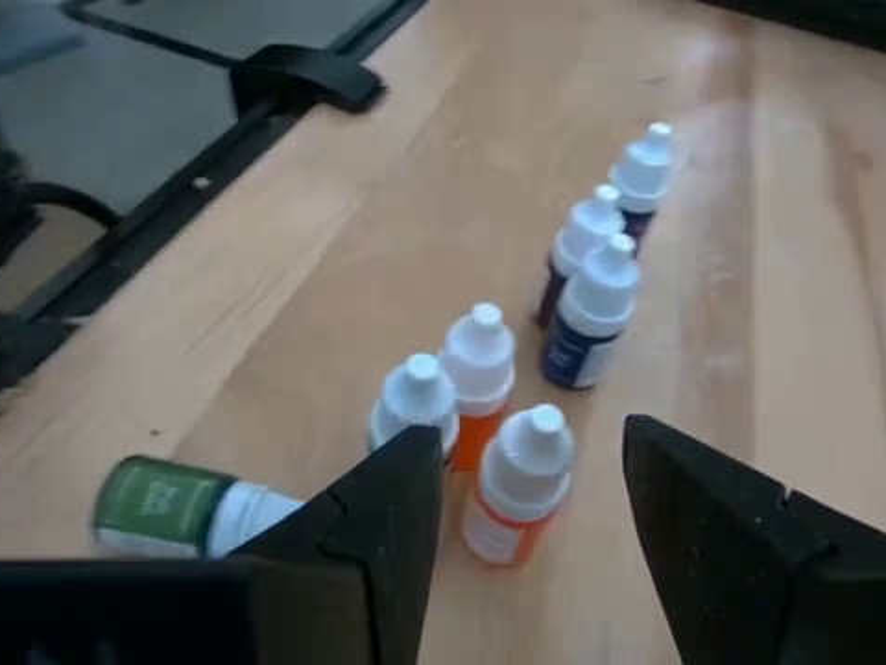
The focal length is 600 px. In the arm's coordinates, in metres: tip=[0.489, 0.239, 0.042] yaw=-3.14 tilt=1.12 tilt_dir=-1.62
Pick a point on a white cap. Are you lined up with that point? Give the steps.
White cap: at (477, 359)
Where the gripper would land if it went straight down: (534, 437)
Offset right in the picture ≈ -0.011 m
Offset up in the picture ≈ 0.015 m
Picture right, in the arm's axes = (cos(yaw), sin(yaw)) = (cos(-3.14), sin(-3.14)) = (-1.000, -0.002)
Picture up, in the arm's axes = (-sin(yaw), cos(yaw)) = (0.002, -1.000)
Move = offset right × picture right + offset up × picture up = -0.011 × (-1.000, -0.002) + 0.015 × (0.002, -1.000) = (0.011, -0.015) m
Goal = tip + move = (0.489, 0.239) + (0.011, -0.015) = (0.500, 0.224) m
Length of the move = √(0.011² + (-0.015)²) = 0.019 m
Lined up (within 0.02 m)? 0.019 < 0.02, so yes
